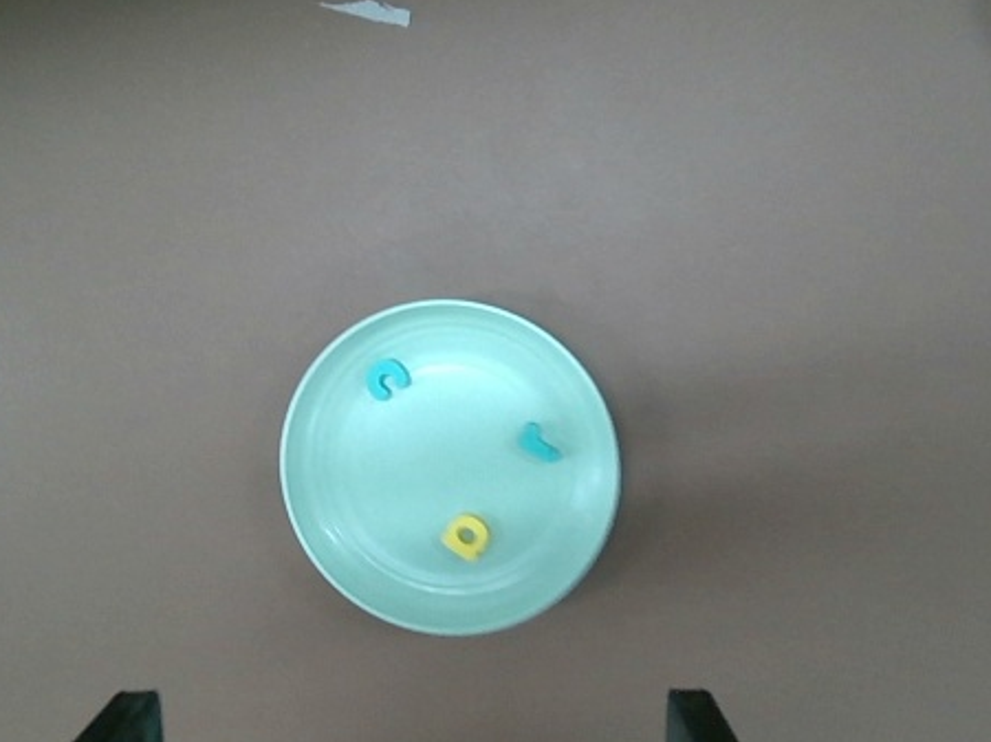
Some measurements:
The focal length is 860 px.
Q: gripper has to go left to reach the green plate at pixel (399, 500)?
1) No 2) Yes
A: 2
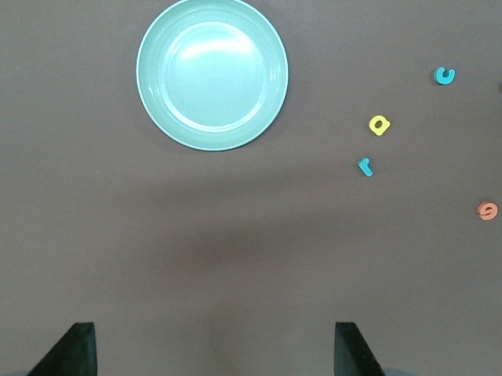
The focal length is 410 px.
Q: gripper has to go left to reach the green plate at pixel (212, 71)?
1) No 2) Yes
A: 2
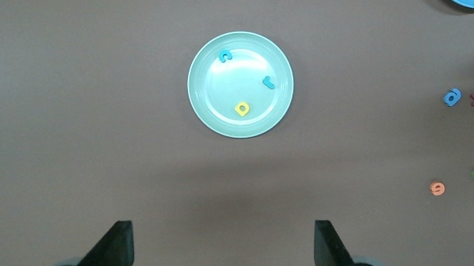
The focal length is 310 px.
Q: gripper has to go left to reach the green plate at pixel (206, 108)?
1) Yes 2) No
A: 1
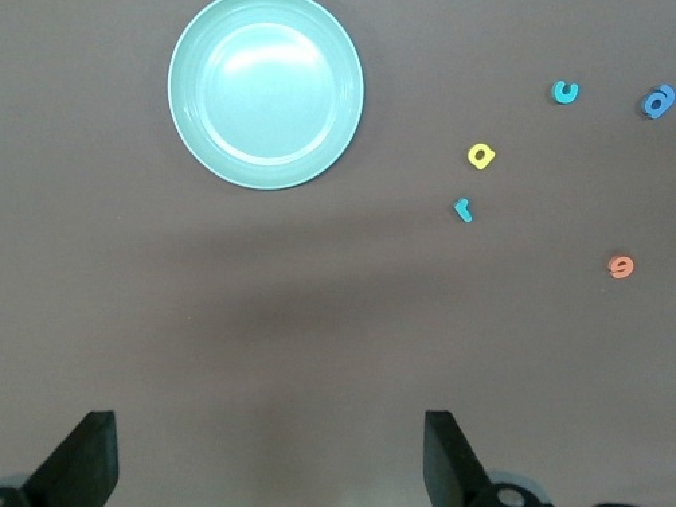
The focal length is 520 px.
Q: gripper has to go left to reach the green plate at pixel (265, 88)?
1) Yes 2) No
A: 1
